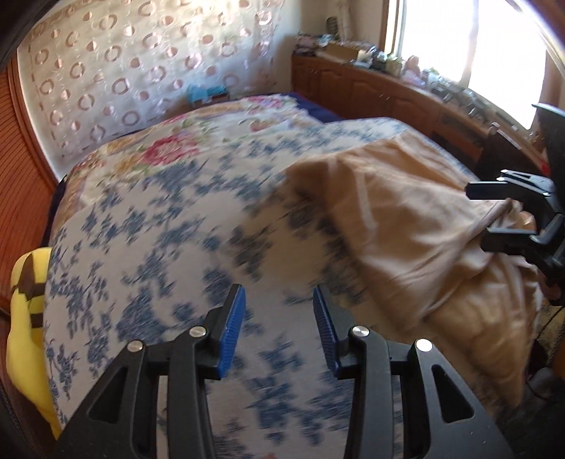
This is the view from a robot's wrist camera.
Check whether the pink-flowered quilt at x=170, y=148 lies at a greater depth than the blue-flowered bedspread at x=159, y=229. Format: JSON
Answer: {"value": true}
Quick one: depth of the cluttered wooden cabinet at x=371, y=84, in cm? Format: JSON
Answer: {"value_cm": 113.7}
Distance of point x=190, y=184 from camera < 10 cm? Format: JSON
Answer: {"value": false}
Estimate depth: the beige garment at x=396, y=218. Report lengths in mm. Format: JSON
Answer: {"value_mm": 161}
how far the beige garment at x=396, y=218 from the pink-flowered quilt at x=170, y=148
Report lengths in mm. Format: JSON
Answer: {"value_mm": 943}
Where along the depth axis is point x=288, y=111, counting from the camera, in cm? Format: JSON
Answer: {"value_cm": 102.4}
